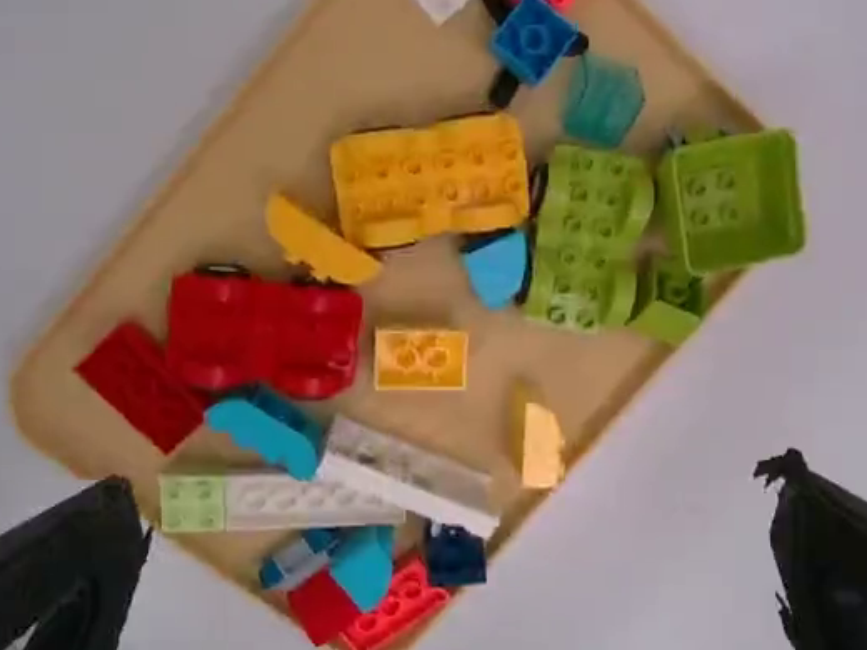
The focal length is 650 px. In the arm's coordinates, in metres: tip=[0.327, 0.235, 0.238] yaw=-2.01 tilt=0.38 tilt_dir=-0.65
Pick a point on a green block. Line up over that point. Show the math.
Green block: at (729, 190)
Where the gripper would land: (417, 296)
Gap right in the image ≈ 0.160 m
Gap up in the image ≈ 0.056 m
Image right, in the arm's axes = (cos(yaw), sin(yaw)) = (cos(-2.01), sin(-2.01)) = (-0.425, -0.905)
Image up, in the arm's axes = (-sin(yaw), cos(yaw)) = (0.905, -0.425)
Move = gap right * image right + gap up * image up = 0.160 * (-0.425, -0.905) + 0.056 * (0.905, -0.425) = (-0.017, -0.169) m
New position = tip + move = (0.327, 0.235) + (-0.017, -0.169) = (0.310, 0.066) m
Length of the move = sqrt((-0.017)^2 + (-0.169)^2) = 0.170 m
Lined up before the move (within 0.02 m)? 0.170 >= 0.02, so no
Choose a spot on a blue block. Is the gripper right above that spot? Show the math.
Blue block: at (529, 42)
Where the gripper would land: (417, 296)
Gap right in the image ≈ 0.055 m
Gap up in the image ≈ 0.128 m
Image right, in the arm's axes = (cos(yaw), sin(yaw)) = (cos(-2.01), sin(-2.01)) = (-0.425, -0.905)
Image up, in the arm's axes = (-sin(yaw), cos(yaw)) = (0.905, -0.425)
Move = gap right * image right + gap up * image up = 0.055 * (-0.425, -0.905) + 0.128 * (0.905, -0.425) = (0.092, -0.104) m
New position = tip + move = (0.327, 0.235) + (0.092, -0.104) = (0.419, 0.131) m
Length of the move = sqrt(0.092^2 + (-0.104)^2) = 0.139 m
Lined up (within 0.02 m)? 0.139 >= 0.02, so no
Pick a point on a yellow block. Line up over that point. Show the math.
Yellow block: at (310, 242)
Where the gripper would land: (417, 296)
Gap right in the image ≈ -0.052 m
Gap up in the image ≈ 0.031 m
Image right, in the arm's axes = (cos(yaw), sin(yaw)) = (cos(-2.01), sin(-2.01)) = (-0.425, -0.905)
Image up, in the arm's axes = (-sin(yaw), cos(yaw)) = (0.905, -0.425)
Move = gap right * image right + gap up * image up = -0.052 * (-0.425, -0.905) + 0.031 * (0.905, -0.425) = (0.050, 0.034) m
New position = tip + move = (0.327, 0.235) + (0.050, 0.034) = (0.377, 0.269) m
Length of the move = sqrt(0.050^2 + 0.034^2) = 0.060 m
Lined up before the move (within 0.02 m)? 0.060 >= 0.02, so no
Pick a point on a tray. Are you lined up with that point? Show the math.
Tray: at (362, 62)
Where the gripper would land: (417, 296)
Gap right in the image ≈ -0.027 m
Gap up in the image ≈ 0.122 m
Image right, in the arm's axes = (cos(yaw), sin(yaw)) = (cos(-2.01), sin(-2.01)) = (-0.425, -0.905)
Image up, in the arm's axes = (-sin(yaw), cos(yaw)) = (0.905, -0.425)
Move = gap right * image right + gap up * image up = -0.027 * (-0.425, -0.905) + 0.122 * (0.905, -0.425) = (0.122, -0.027) m
New position = tip + move = (0.327, 0.235) + (0.122, -0.027) = (0.449, 0.208) m
Length of the move = sqrt(0.122^2 + (-0.027)^2) = 0.125 m
Lined up (within 0.02 m)? 0.125 >= 0.02, so no
